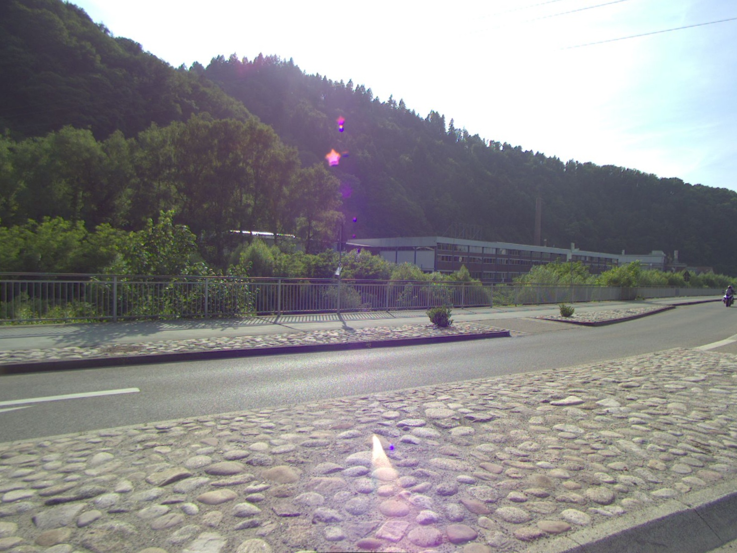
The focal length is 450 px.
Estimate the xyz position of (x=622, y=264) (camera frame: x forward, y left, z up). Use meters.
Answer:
(37.88, -20.97, 0.97)

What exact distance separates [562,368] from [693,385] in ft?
5.20

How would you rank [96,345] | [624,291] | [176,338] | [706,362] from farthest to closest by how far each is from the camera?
[624,291] > [176,338] > [96,345] > [706,362]

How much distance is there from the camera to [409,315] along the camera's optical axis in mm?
15386

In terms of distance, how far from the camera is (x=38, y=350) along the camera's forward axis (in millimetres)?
7556

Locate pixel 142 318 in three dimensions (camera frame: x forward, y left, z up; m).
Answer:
(11.78, 5.92, -1.05)

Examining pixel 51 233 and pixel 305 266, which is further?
pixel 305 266

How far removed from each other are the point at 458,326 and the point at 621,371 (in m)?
6.27

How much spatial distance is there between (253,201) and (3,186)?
34099 mm

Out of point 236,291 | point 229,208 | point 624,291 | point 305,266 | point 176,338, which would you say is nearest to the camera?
point 176,338

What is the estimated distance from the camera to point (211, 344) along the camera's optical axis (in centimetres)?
880

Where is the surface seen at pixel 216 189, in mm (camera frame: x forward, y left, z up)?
(69057, 23198, 12803)

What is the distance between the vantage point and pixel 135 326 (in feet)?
34.3

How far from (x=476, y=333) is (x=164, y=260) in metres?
9.77

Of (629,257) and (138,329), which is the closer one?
(138,329)

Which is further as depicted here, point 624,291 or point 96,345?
point 624,291

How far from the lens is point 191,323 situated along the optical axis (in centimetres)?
1131

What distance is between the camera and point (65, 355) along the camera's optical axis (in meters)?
7.40

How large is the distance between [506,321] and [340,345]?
7.67 meters

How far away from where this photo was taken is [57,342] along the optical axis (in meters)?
8.39

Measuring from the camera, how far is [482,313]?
1709 cm

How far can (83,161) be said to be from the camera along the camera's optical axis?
61.4m

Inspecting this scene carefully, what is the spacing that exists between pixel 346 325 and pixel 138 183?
71200 mm
